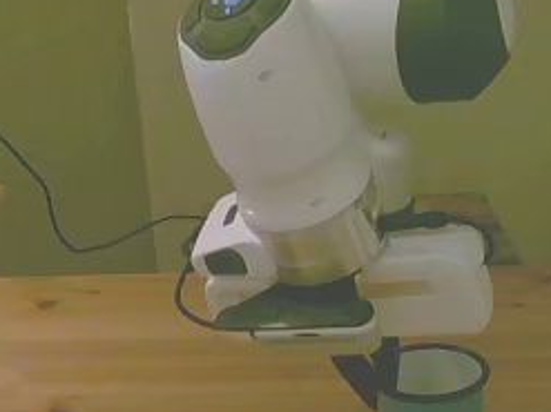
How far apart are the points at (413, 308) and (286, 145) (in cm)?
15.9
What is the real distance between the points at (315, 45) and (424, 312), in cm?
19.8
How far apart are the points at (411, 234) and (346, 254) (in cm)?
4.6
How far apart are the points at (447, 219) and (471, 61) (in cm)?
9.3
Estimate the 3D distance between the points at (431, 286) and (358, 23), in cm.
16.9
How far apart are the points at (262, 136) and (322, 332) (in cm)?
18.9
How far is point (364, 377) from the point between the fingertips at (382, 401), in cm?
4.4
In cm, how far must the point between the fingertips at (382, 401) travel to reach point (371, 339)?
8.8
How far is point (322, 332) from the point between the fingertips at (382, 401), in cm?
10.4
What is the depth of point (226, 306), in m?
0.64
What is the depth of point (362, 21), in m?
0.51
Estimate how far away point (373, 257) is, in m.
0.56
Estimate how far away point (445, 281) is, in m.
0.56
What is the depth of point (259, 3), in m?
0.46
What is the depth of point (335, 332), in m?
0.63
